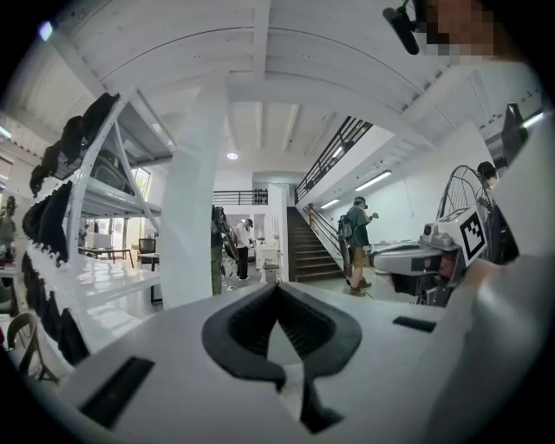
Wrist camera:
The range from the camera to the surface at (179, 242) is fifty-six centimetres.
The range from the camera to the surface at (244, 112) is four hundred seven centimetres.
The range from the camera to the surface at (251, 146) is six hundred fifteen centimetres.
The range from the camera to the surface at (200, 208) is sixty-seven centimetres.
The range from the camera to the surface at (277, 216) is two hundred ninety-eight centimetres.
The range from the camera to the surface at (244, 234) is three hundred eight centimetres.
